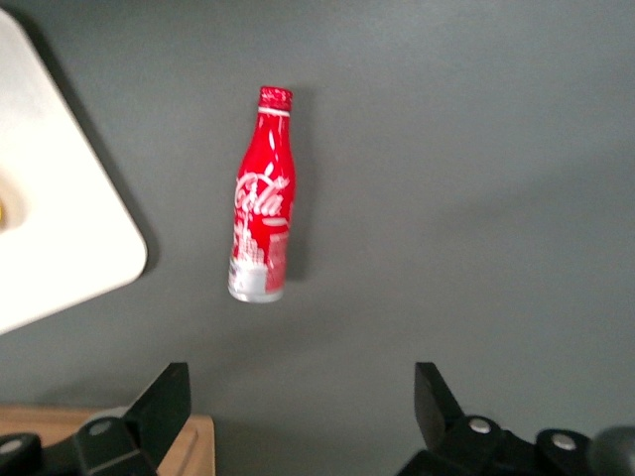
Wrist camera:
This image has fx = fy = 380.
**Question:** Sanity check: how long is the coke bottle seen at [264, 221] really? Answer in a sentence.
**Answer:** That's around 18.6 centimetres.

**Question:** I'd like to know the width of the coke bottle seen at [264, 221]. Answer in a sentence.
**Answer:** I'd say 5.0 centimetres.

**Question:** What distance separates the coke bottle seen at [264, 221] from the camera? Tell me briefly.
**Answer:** 32.4 centimetres.

